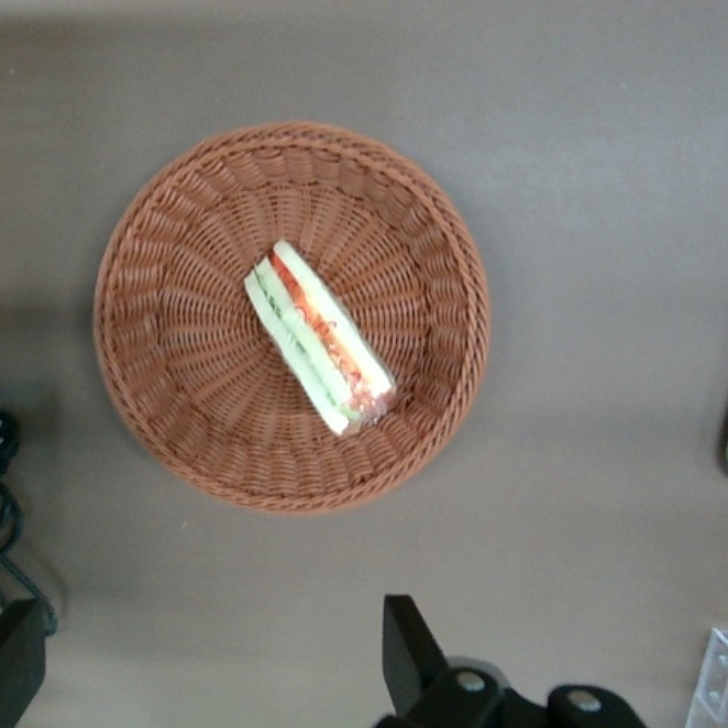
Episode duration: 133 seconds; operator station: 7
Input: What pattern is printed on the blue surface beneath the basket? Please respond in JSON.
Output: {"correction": "The surface beneath the basket is grey rather than blue, and it appears plain."}
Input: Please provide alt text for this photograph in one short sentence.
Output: A wrapped sandwich rests in a round woven basket on a grey surface, viewed from above.
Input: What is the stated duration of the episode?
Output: The stated duration of the episode is 133 seconds.
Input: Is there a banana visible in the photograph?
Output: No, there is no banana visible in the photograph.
Input: will need to grip the sandwich at pixel (317, 337), how wide is it
Output: 5.2 centimetres
